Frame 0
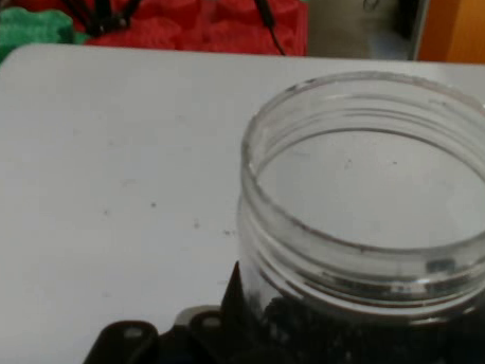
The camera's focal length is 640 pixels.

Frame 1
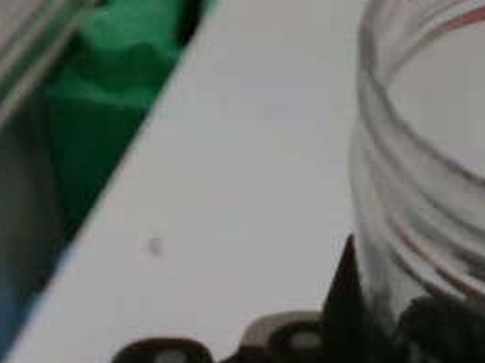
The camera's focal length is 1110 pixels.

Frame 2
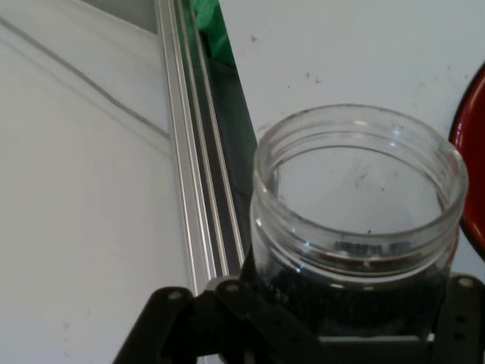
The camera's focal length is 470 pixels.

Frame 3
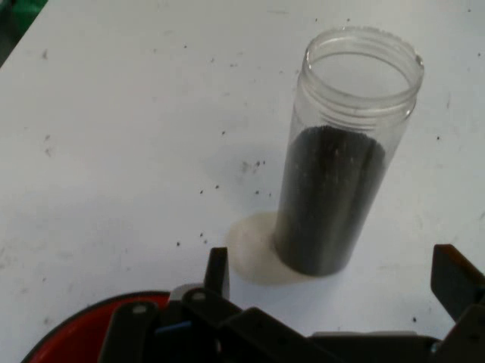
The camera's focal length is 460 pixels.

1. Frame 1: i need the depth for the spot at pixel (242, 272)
About 548 mm.
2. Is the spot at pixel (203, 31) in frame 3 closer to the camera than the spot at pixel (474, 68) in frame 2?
No.
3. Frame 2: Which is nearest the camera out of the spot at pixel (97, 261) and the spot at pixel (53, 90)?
The spot at pixel (97, 261).
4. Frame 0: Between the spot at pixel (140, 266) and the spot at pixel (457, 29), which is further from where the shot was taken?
The spot at pixel (457, 29).
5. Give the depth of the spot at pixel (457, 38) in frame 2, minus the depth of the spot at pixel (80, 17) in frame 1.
-504 mm.
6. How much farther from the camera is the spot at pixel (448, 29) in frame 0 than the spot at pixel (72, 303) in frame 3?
391 mm.
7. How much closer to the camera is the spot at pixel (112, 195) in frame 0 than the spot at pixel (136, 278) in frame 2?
85 mm.
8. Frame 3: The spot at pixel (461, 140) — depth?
About 455 mm.
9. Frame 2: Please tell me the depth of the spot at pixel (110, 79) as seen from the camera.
About 774 mm.
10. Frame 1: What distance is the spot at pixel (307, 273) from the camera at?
About 544 mm.
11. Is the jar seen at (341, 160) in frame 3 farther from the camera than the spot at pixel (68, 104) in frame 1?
No.
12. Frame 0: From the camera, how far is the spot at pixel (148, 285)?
About 423 mm.
